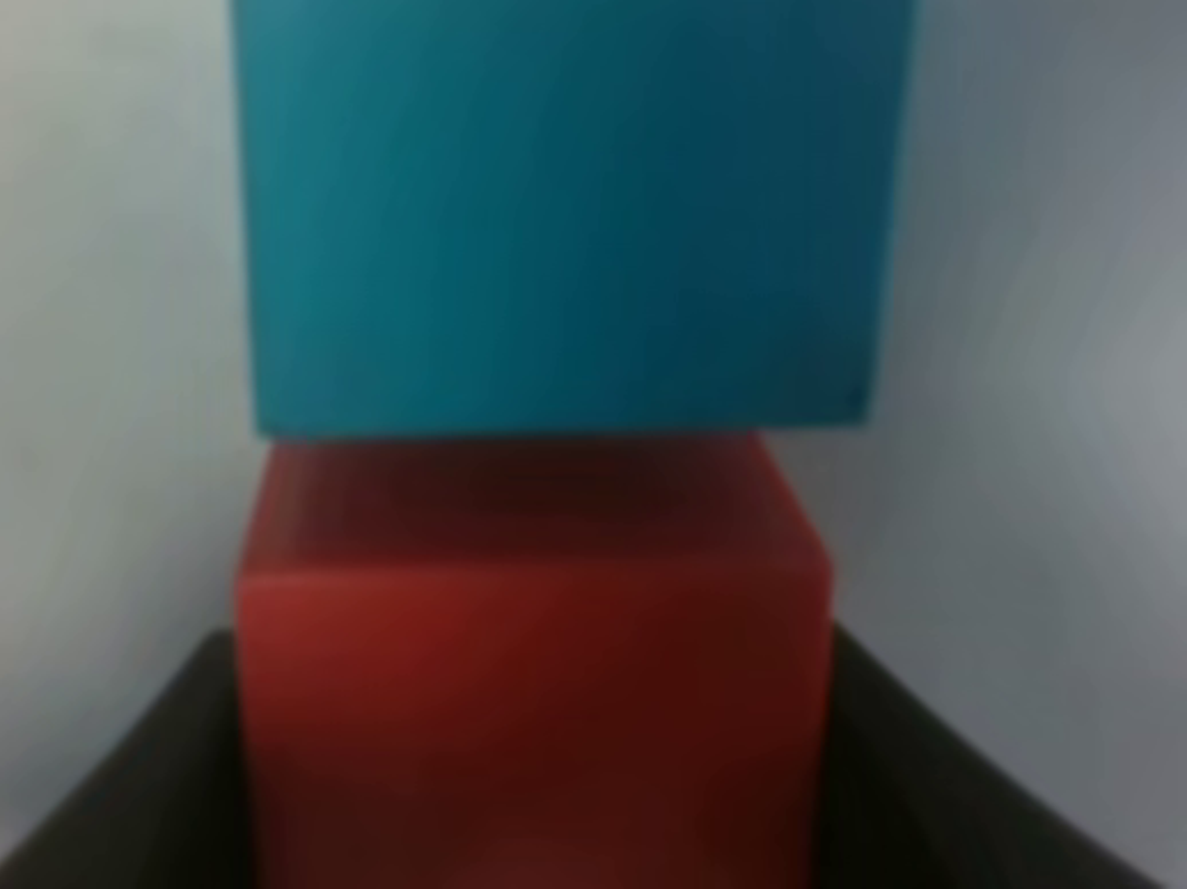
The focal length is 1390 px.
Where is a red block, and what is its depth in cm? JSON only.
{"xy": [535, 661], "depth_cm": 9.4}
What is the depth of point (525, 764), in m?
0.096
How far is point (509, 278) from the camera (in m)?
0.088
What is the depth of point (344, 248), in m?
0.088
